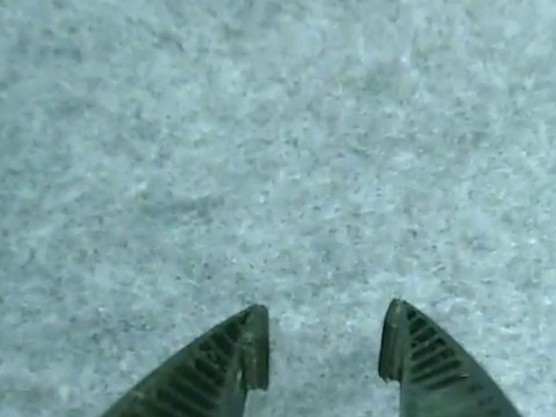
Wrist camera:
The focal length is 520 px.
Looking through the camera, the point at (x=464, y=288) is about 136 mm away.
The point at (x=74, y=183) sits 130 mm from the camera.
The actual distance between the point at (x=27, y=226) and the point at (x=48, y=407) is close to 45 mm.
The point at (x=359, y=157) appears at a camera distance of 133 mm.
